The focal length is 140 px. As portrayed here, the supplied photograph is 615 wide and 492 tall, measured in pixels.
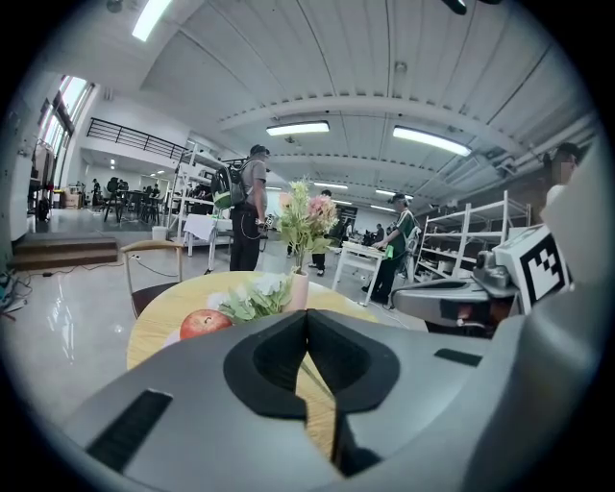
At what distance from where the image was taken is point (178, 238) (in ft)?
6.545

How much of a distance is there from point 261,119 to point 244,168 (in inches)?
61.51

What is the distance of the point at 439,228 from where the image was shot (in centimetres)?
326.2

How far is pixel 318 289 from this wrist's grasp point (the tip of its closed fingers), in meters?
0.461

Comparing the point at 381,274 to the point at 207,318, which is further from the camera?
the point at 381,274

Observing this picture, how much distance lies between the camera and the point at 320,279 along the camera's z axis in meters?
2.633

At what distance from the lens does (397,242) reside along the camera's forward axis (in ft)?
6.238

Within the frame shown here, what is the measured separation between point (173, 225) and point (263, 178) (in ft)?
7.195

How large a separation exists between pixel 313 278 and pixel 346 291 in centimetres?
65.6

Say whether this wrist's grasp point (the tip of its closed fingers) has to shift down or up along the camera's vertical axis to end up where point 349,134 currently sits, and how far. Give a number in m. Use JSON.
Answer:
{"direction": "up", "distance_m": 2.163}

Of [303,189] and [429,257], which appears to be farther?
[429,257]

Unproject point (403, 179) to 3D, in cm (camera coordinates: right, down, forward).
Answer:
(285.8, -182.1, 358.4)

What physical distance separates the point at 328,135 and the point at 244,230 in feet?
8.714

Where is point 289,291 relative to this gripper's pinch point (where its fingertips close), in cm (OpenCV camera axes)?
(-4.2, 5.3, 18.5)

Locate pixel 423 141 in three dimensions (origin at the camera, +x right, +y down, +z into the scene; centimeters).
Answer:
(168.3, -142.7, 147.8)

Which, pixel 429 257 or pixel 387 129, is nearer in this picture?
pixel 387 129

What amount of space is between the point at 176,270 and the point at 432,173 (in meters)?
5.431

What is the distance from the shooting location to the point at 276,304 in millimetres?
256

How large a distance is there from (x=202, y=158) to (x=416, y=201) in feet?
20.915

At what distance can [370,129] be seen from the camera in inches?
82.44

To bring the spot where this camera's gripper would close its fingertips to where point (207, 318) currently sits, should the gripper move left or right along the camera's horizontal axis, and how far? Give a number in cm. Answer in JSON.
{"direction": "left", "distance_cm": 14.7}

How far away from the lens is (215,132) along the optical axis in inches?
99.55

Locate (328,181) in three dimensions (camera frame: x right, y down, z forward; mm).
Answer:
(806, -2150, 4916)

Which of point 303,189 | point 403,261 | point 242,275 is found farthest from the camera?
point 403,261

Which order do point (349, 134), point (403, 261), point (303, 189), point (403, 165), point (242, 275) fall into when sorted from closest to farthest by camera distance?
point (303, 189) < point (242, 275) < point (403, 261) < point (349, 134) < point (403, 165)

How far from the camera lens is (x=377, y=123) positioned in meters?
1.889

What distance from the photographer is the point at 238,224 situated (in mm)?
1435
